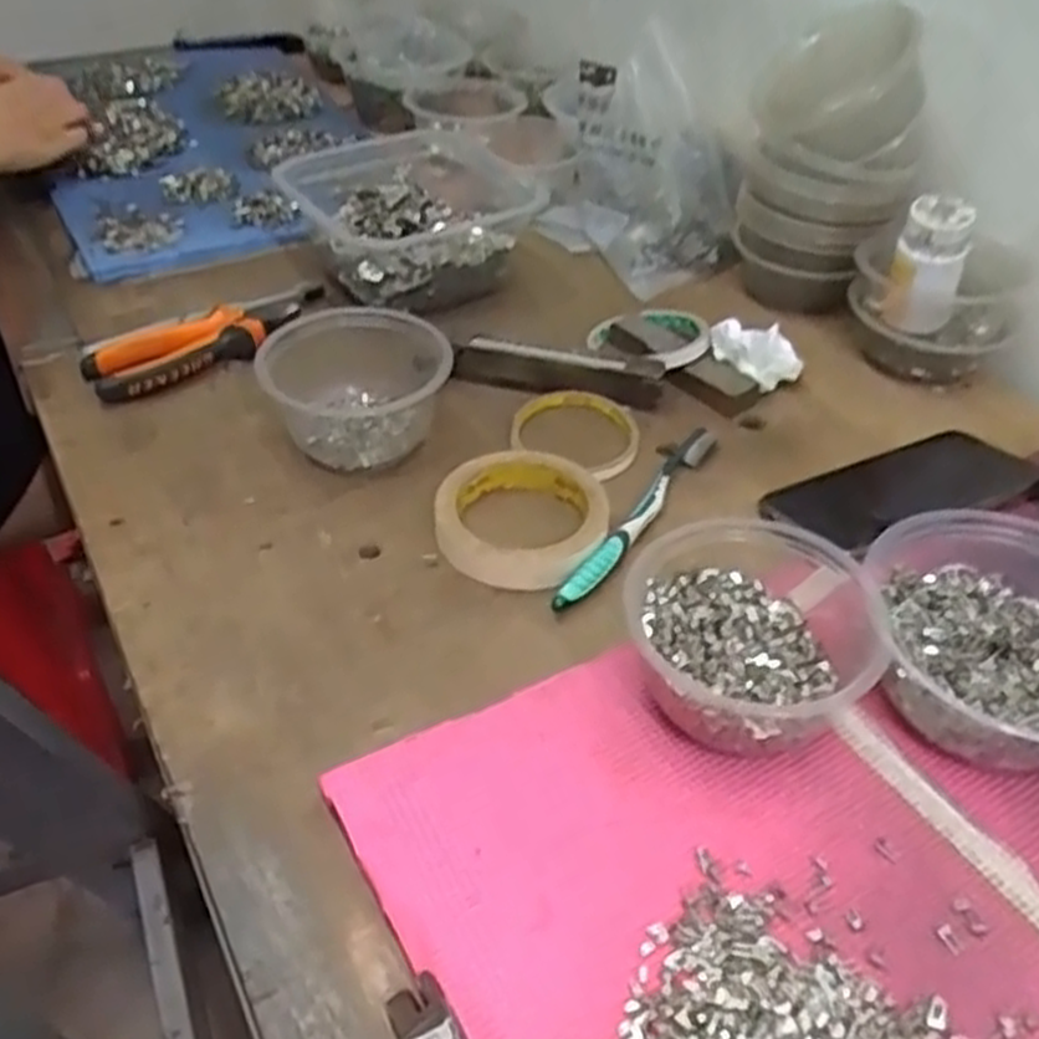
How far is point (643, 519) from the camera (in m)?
0.571
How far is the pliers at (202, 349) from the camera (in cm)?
68.7
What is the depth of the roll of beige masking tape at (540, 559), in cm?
56.7
